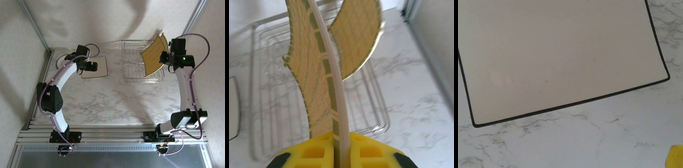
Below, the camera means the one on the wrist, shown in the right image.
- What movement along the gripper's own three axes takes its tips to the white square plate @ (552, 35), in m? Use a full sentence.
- The TCP reaches the white square plate @ (552, 35) after a tool-frame translation of 0.009 metres to the left, 0.004 metres up and 0.178 metres forward.
